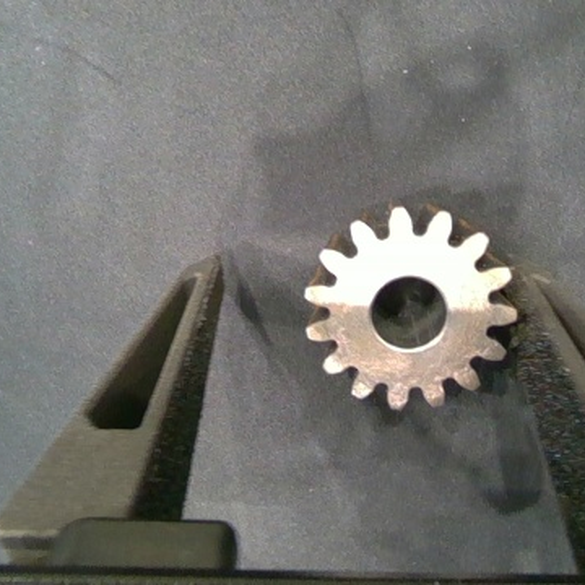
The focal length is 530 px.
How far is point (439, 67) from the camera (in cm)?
11.7
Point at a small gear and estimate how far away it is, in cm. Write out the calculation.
Location: (415, 311)
Edges: (402, 206), (417, 387)
Apparent span = √((417 − 402)² + (387 − 206)²) = 182 px
Real span ≈ 3.9 cm
Distance = focal length × real span ÷ apparent span = 530 × 3.9 ÷ 182 = 11.4 cm
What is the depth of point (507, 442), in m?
0.137
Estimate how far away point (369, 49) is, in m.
0.117
